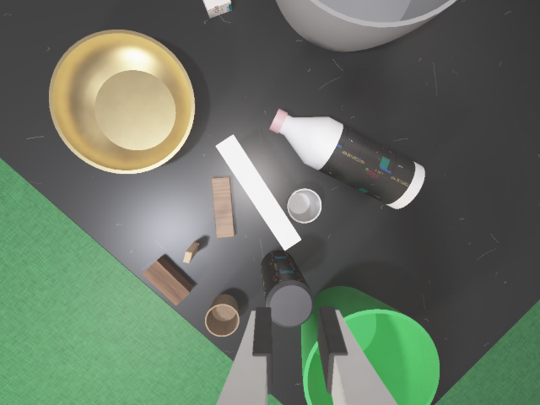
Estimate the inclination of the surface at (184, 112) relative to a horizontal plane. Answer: 41°
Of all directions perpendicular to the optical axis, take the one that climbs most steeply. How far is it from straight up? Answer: 83°
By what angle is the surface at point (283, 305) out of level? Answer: 0°
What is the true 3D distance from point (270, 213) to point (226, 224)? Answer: 0.111 meters
